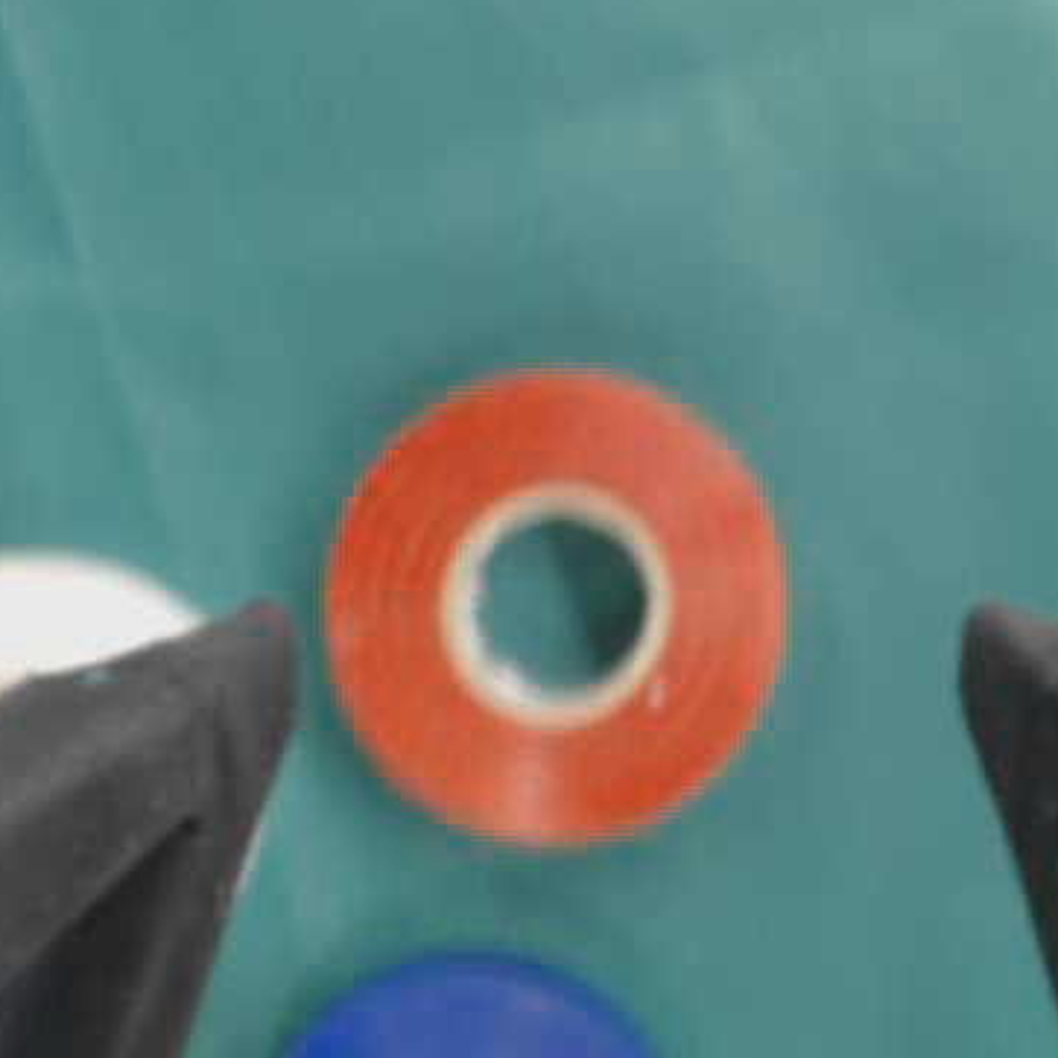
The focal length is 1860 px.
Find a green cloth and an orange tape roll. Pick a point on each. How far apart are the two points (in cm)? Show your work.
Green cloth: at (1027, 211), depth ≈ 32.3 cm
Orange tape roll: at (527, 764), depth ≈ 30.5 cm
Difference in the image plane ≈ 12.8 cm
Depth difference = 32.3 - 30.5 = 1.8 cm
Straight-line distance = sqrt(difference in the image plane^2 + depth difference^2) = sqrt(12.8^2 + 1.8^2) = 12.9 cm
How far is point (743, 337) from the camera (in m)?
0.323
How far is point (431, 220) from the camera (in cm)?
32.3
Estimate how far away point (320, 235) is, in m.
0.323
